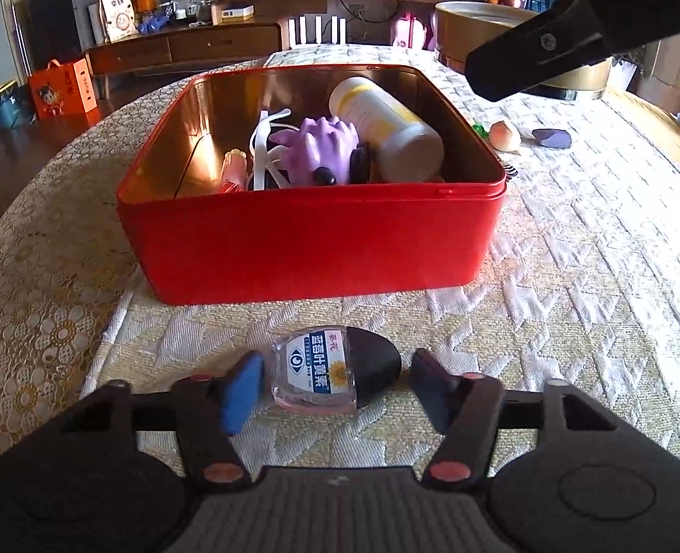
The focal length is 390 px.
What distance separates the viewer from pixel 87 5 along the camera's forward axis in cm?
138.7

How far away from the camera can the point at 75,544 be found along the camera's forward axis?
0.119 ft

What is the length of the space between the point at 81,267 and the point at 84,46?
86.51 inches

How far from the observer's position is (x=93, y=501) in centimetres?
4.7

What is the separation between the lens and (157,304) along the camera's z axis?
191 millimetres

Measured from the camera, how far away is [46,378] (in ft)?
0.522

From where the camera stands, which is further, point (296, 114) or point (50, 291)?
point (296, 114)

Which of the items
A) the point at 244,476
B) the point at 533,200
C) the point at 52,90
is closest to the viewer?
the point at 244,476

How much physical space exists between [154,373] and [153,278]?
1.82 inches

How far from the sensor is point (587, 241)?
0.227m

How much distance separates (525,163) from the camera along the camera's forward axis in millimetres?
295

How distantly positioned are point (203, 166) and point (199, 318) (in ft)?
0.477

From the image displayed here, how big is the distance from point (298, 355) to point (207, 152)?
0.215 meters

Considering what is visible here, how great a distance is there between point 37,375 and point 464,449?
8.35 inches

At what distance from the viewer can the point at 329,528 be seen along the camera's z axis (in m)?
0.047

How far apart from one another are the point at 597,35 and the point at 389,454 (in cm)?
15.3

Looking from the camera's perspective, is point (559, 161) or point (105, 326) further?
point (559, 161)

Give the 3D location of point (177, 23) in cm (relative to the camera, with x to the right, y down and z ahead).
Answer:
(-83.0, -128.8, 154.0)

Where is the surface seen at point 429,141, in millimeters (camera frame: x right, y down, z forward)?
(54, -80, 218)

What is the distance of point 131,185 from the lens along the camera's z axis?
0.163 m

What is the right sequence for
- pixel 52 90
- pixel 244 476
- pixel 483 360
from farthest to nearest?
pixel 52 90 → pixel 483 360 → pixel 244 476

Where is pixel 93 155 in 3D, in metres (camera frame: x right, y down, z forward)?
(-0.249, -0.120, 0.321)

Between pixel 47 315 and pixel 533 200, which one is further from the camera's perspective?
pixel 533 200
